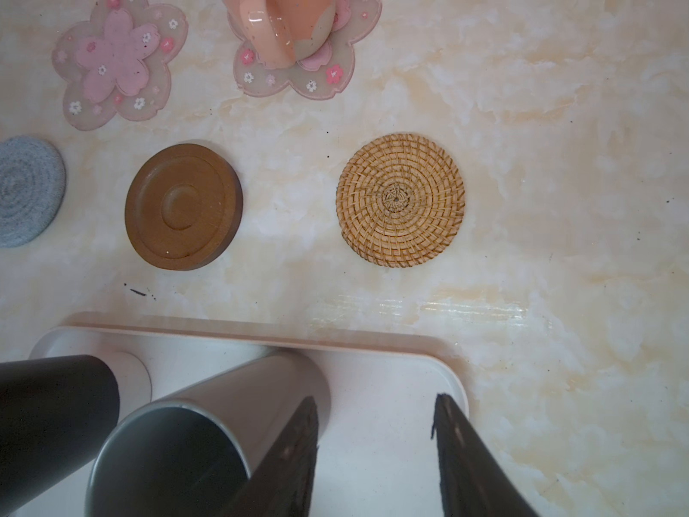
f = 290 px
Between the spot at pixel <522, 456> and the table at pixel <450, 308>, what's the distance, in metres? About 0.109 metres, straight-line.
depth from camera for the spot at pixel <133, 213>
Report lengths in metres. 0.287 metres from the camera.
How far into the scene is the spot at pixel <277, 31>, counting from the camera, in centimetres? It's 19.9 centimetres away.
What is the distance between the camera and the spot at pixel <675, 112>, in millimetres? The spot at pixel <675, 112> sits about 196 millimetres away.
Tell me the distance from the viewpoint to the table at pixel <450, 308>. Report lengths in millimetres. It's roughly 223 millimetres from the lens.
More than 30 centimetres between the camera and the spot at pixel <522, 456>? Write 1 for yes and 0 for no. 0
